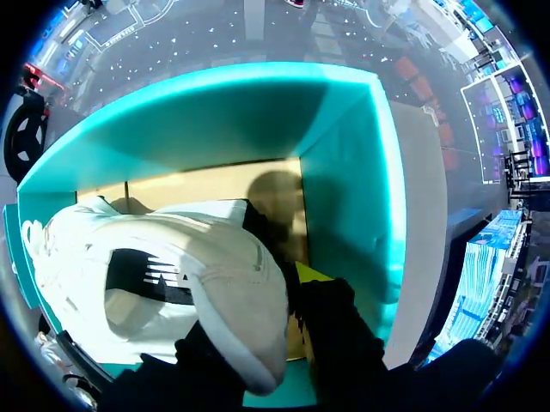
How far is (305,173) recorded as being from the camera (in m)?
0.17

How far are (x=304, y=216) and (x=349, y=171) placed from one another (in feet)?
0.35

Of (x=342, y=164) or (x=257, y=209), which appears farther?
(x=257, y=209)

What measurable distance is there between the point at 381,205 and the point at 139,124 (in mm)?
111

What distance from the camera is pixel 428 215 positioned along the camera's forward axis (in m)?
0.22

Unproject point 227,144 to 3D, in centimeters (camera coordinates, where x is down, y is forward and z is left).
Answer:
(-3.6, 11.8, 3.5)

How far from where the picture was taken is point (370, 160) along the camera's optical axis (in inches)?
2.68

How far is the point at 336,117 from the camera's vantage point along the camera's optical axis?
8.8 cm

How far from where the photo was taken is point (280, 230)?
187 millimetres

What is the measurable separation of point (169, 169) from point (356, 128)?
0.16 m

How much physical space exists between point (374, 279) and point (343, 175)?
0.06 m

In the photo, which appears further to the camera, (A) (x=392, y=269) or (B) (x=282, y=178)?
(B) (x=282, y=178)

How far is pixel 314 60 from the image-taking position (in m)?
0.20

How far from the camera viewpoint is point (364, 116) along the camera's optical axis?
65mm

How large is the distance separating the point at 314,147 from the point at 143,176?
180mm

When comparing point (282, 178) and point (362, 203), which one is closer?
point (362, 203)

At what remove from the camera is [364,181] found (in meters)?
0.07

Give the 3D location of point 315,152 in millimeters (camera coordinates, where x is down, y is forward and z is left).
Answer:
(-36, 138, -29)

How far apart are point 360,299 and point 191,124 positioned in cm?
12.8

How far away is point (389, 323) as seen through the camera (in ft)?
0.20

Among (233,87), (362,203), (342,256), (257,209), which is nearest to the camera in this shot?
(233,87)

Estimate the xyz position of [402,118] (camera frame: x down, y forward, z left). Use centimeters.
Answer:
(-12.1, 21.2, -18.9)

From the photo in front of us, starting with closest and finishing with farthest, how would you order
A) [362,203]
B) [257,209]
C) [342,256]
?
[362,203], [342,256], [257,209]
